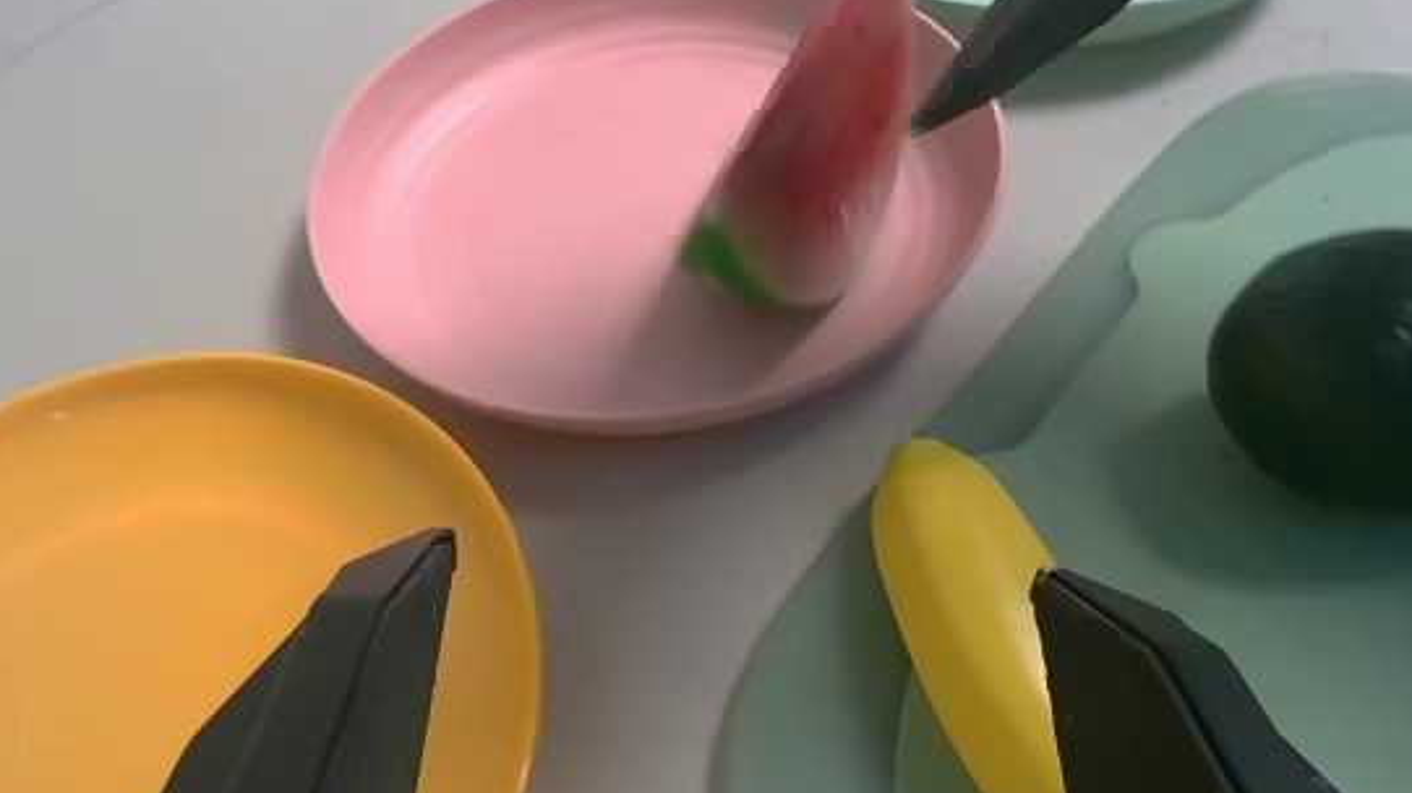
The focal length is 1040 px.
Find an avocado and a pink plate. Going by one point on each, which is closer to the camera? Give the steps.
Avocado: pixel (1353, 356), depth ~ 20.9 cm
Pink plate: pixel (512, 181), depth ~ 32.2 cm
Depths: 20.9 < 32.2
Answer: avocado
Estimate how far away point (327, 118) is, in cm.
35.8
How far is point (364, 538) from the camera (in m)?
0.260
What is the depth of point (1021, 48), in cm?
20.6
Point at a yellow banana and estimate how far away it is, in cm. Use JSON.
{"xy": [959, 551], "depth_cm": 19.8}
